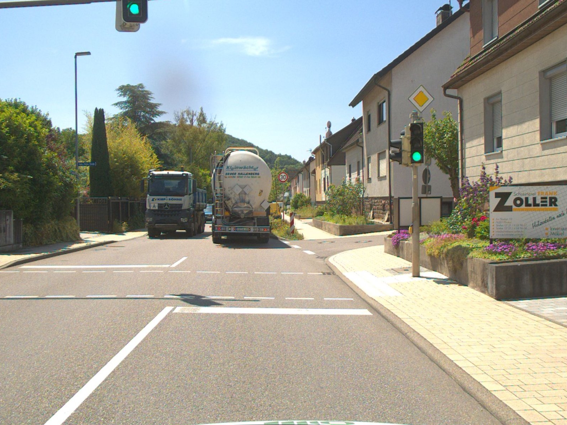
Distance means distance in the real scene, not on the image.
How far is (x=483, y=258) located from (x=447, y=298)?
116 centimetres

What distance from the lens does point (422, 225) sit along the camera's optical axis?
17847 millimetres

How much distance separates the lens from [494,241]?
11.2 meters

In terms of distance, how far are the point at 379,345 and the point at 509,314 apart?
250cm

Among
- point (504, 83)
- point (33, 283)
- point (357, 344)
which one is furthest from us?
point (504, 83)

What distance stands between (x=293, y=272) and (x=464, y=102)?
802 centimetres

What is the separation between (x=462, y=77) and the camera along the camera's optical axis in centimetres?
1708

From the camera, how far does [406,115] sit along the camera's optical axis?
28.2 meters

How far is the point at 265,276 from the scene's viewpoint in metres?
13.1

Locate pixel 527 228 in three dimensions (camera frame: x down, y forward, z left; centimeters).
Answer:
(27, 1038, -440)

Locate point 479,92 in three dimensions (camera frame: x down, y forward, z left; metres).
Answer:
(-3.31, 16.62, -5.68)

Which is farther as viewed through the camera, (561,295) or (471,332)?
(561,295)

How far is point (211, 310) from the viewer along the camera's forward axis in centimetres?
868

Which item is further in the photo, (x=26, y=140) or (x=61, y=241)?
(x=61, y=241)

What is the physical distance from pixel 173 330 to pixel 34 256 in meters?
11.4

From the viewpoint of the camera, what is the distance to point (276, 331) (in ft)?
23.8

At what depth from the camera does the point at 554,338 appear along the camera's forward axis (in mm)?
6511

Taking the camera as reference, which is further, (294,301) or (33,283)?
(33,283)

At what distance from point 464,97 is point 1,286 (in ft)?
45.3

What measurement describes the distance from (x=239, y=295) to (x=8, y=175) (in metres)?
11.6

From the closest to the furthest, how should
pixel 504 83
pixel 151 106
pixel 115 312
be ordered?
pixel 115 312, pixel 504 83, pixel 151 106

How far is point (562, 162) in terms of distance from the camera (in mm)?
12110

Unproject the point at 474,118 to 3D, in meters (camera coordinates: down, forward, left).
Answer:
(-2.68, 17.08, -5.69)
